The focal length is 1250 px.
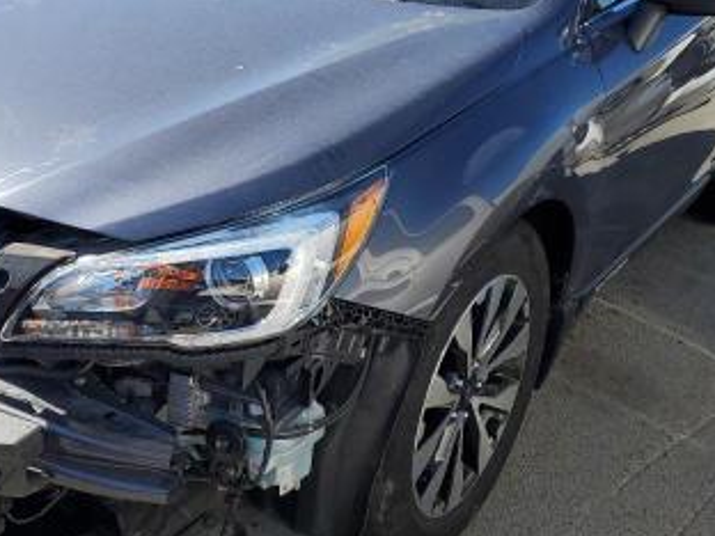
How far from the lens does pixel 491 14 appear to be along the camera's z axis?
2.94m

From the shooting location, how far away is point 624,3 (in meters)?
3.30

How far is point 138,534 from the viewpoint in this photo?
233 cm

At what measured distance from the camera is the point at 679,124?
12.5ft

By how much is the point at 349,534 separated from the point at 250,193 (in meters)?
0.82

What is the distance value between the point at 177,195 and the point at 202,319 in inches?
8.8

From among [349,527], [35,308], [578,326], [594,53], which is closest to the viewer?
[35,308]

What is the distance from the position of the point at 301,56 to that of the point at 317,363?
703 millimetres

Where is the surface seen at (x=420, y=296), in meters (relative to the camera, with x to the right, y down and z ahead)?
(0.12, 0.06, 2.47)

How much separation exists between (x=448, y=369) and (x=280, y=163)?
73cm

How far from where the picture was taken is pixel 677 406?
4067 millimetres

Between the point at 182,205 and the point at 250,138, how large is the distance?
231 mm

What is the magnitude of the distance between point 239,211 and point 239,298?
154 millimetres

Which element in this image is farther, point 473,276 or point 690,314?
point 690,314

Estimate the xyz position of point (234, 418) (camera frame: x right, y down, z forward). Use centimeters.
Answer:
(-22, 27, 224)

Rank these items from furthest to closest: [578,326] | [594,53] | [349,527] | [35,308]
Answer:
1. [578,326]
2. [594,53]
3. [349,527]
4. [35,308]

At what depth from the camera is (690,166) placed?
417cm

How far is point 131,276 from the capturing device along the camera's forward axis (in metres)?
2.16

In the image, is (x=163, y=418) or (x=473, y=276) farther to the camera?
(x=473, y=276)

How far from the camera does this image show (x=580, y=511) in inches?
134

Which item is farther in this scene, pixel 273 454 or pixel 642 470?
pixel 642 470

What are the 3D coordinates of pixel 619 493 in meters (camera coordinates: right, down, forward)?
(0.72, 0.62, 3.53)

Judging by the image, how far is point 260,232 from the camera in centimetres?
221
